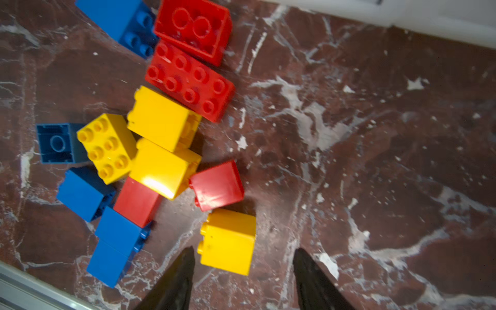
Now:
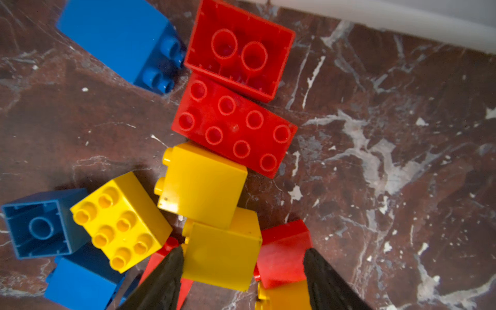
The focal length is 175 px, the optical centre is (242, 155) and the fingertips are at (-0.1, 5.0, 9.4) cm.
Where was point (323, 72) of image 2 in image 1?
[265, 45]
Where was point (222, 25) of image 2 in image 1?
[179, 5]
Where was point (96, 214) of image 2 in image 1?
[92, 138]
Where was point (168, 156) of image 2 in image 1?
[137, 94]
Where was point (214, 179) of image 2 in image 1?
[165, 111]
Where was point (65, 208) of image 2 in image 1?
[73, 131]
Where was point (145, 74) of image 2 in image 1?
[126, 36]
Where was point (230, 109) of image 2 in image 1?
[182, 65]
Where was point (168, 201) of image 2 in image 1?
[134, 124]
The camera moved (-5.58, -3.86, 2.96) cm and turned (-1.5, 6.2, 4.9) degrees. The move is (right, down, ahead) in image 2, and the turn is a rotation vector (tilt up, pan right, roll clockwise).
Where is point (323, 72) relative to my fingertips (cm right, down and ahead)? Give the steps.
In image 1: (265, 45)
Lens distortion: small
Corrected for the turn = (265, 45) rotated by (1.5, -6.2, -4.9) degrees = (236, 38)
Disparity in x = 236 - 323 = -87 px
Pixels from centre = 236 - 242 = -6 px
Depth = (focal length · move right - pixels from centre · move ahead) / disparity = (175 · (-5.58) - (-6) · 2.96) / (-87) = (-976.5 - (-17.76)) / (-87) = -958.74 / (-87) = 11.0 cm
Right of the camera ≈ 5.2 cm
Down from the camera ≈ -4.9 cm
Offset = (right, down, depth) - fingertips = (5.2, -4.9, 11.0) - (-0.1, 5.0, 9.4) = (5.3, -9.9, 1.6) cm
Between the fingers? no
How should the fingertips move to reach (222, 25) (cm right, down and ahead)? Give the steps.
In image 1: (179, 5)
Lens distortion: small
Corrected for the turn = (179, 5) rotated by (1.5, -6.2, -4.9) degrees = (141, -4)
Disparity in x = 141 - 222 = -81 px
Pixels from centre = 141 - 242 = -101 px
Depth = (focal length · move right - pixels from centre · move ahead) / disparity = (175 · (-5.58) - (-101) · 2.96) / (-81) = (-976.5 - (-298.96)) / (-81) = -677.54 / (-81) = 8.4 cm
Right of the camera ≈ -1.0 cm
Down from the camera ≈ -5.9 cm
Offset = (right, down, depth) - fingertips = (-1.0, -5.9, 8.4) - (-0.1, 5.0, 9.4) = (-0.9, -10.9, -1.0) cm
Between the fingers? no
